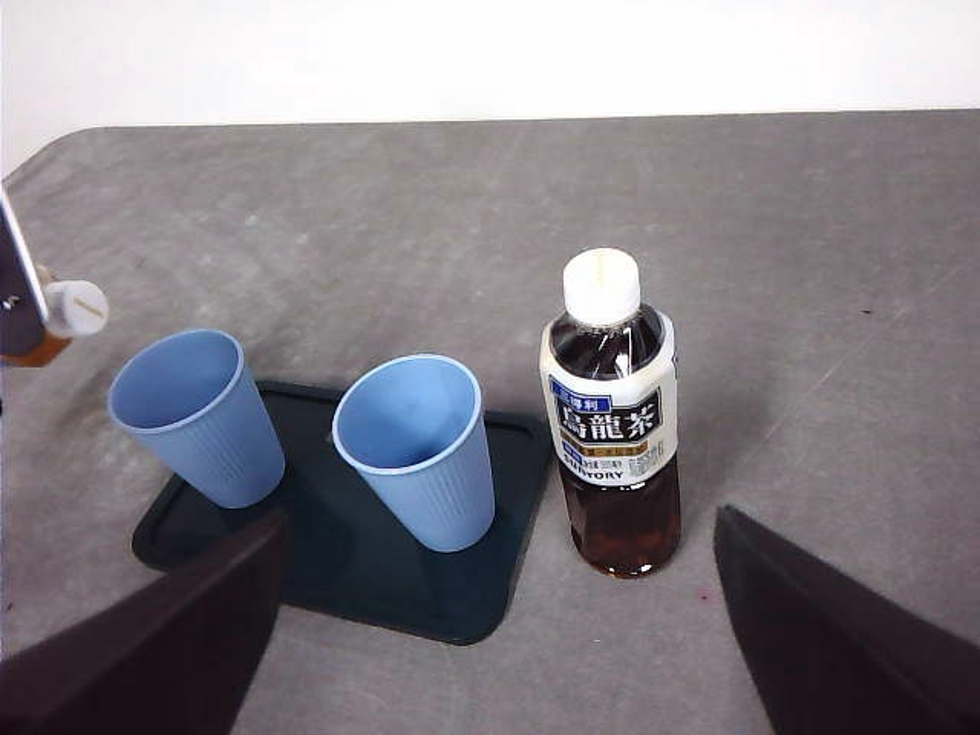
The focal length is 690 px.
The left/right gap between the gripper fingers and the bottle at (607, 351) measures 4 cm to the right.
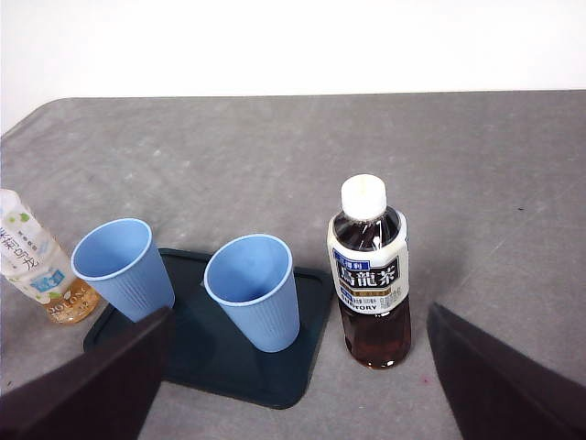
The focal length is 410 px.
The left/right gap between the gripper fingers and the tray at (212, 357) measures 9 cm to the left.
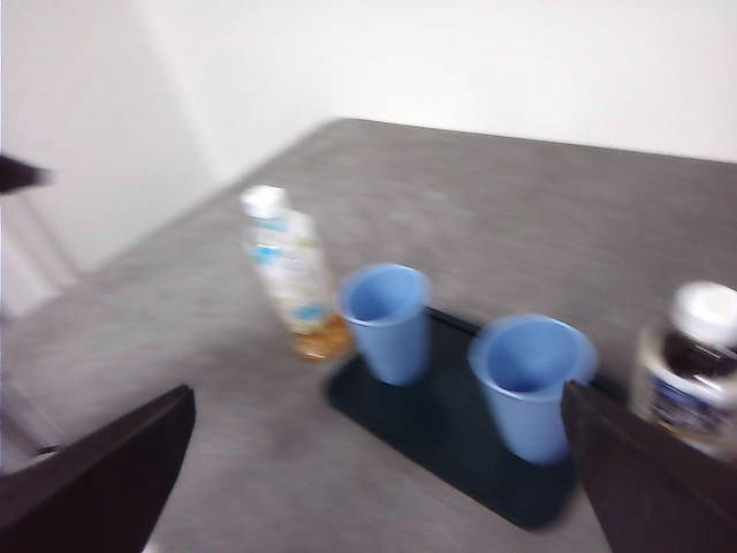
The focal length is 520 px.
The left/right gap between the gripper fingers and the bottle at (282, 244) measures 9 cm to the left.
